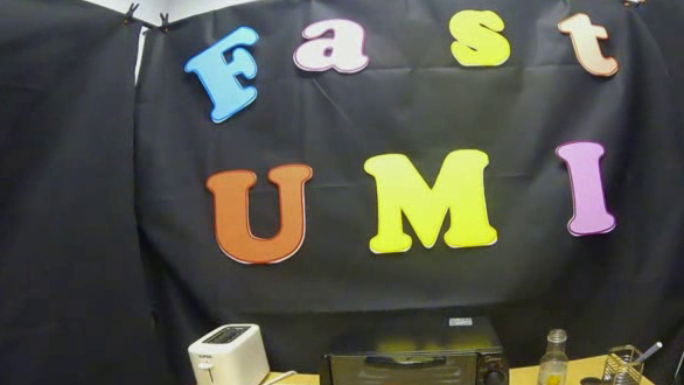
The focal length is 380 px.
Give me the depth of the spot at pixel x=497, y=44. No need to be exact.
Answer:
97 cm
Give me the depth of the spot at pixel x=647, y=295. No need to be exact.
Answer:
76 cm
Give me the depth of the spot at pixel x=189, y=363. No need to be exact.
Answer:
98 cm
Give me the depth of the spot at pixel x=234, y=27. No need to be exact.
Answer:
114 cm
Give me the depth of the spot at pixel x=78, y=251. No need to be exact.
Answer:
80 cm
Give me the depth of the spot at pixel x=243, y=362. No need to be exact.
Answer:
76 cm
